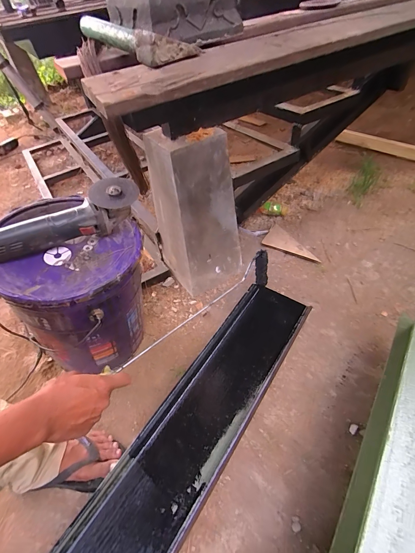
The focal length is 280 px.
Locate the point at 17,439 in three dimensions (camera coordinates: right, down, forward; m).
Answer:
(-0.214, 0.184, 0.318)

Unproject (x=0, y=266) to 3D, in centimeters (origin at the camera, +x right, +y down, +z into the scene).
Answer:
(-38.1, -1.8, 51.9)

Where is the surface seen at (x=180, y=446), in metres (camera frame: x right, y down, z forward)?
(-0.050, 0.318, 0.528)

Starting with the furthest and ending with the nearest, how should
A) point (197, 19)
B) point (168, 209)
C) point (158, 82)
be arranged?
point (168, 209), point (197, 19), point (158, 82)

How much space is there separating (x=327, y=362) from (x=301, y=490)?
0.309m

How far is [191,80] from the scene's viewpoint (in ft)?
1.384

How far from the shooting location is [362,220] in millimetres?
1222

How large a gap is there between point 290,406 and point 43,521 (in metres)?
0.577

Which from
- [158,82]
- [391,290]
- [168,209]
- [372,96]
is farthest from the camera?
[372,96]

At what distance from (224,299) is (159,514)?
0.577 m

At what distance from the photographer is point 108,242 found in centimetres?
59.7

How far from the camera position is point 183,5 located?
477 millimetres

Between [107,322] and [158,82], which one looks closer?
[158,82]

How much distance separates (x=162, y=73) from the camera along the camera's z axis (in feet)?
1.386

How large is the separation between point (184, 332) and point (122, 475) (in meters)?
0.407

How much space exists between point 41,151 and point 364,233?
202.3 centimetres

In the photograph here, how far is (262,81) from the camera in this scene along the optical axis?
0.526m

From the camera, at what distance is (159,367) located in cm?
78.8

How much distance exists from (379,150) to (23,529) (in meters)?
2.244

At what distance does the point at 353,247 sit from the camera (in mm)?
1091

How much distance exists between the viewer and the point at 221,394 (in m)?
0.589

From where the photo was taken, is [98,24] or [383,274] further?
[383,274]

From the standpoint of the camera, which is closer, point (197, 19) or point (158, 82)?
point (158, 82)
